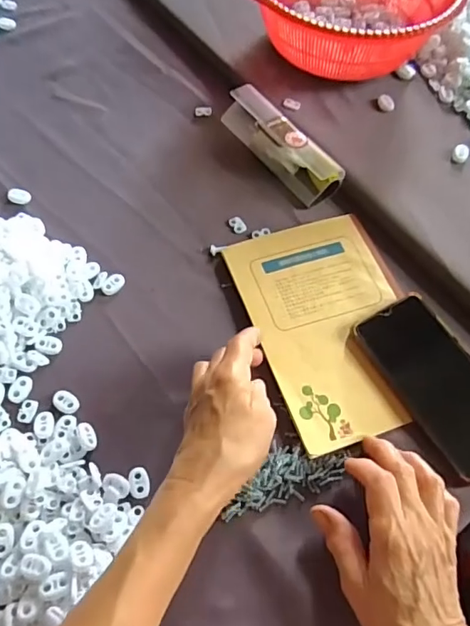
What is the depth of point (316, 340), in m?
0.444
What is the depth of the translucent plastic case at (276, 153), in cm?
52.4
